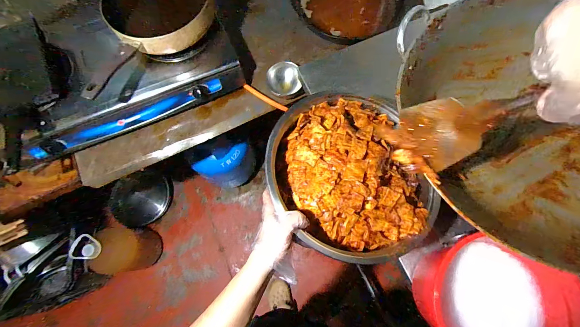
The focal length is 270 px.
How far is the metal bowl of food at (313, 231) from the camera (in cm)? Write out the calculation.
Edges: (269, 194), (438, 194)
Physical size ≈ 29.7 cm
Apparent size = 438 - 269 = 169 px
Depth = focal length · physical size / apparent size = 270 · 29.7 / 169 = 47.4 cm
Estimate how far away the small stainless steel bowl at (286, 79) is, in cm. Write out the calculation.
Edges: (266, 81), (301, 81)
Physical size ≈ 10.7 cm
Apparent size = 301 - 266 = 35 px
Depth = focal length · physical size / apparent size = 270 · 10.7 / 35 = 82.5 cm
